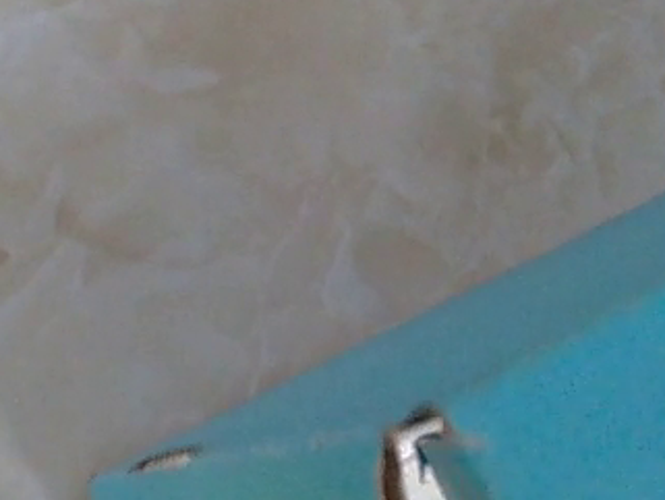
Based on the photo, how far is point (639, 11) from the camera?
27.0 centimetres

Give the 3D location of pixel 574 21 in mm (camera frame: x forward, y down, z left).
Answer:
(259, -67, -72)

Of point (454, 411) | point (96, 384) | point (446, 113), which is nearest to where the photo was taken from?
point (454, 411)

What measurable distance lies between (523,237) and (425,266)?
3.1cm

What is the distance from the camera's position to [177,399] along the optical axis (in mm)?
173

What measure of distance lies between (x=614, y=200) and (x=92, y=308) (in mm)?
148

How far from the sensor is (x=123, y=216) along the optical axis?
18.4 cm

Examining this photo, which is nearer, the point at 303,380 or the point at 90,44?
the point at 303,380

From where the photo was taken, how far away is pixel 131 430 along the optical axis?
0.547 ft

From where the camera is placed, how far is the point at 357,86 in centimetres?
22.1

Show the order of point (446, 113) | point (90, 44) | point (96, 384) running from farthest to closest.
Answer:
point (446, 113) → point (90, 44) → point (96, 384)

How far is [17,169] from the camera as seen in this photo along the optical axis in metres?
0.180

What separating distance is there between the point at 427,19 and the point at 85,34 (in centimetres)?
9.5

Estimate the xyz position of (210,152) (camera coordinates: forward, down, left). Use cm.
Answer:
(19.8, -2.3, 2.9)

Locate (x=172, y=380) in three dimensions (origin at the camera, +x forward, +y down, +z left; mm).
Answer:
(174, 28, 35)

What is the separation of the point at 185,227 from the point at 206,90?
3.7 centimetres

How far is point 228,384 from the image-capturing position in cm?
17.8

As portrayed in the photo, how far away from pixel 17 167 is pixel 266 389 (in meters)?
0.074

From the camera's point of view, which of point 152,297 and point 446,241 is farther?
point 446,241

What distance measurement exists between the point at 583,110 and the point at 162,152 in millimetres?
125

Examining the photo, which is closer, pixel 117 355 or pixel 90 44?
pixel 117 355

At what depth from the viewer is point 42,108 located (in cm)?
18.7

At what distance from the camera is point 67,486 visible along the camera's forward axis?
0.158 m
